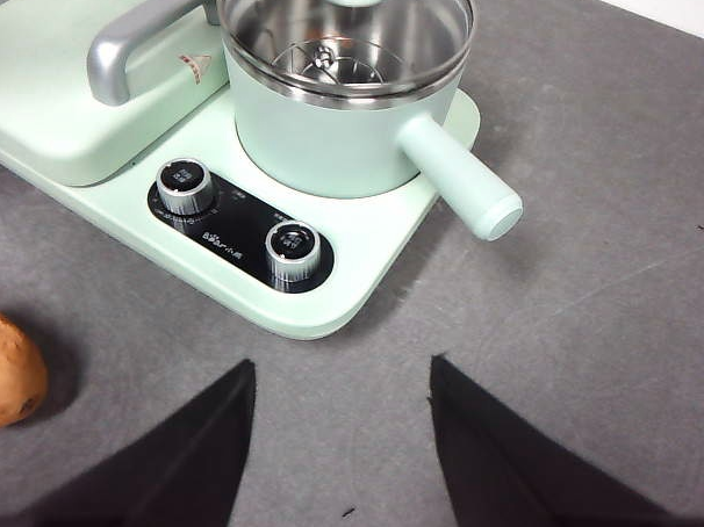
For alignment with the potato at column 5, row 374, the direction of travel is left.
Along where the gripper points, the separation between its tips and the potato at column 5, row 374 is 5.5 inches.
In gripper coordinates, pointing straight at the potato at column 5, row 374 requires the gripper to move down.
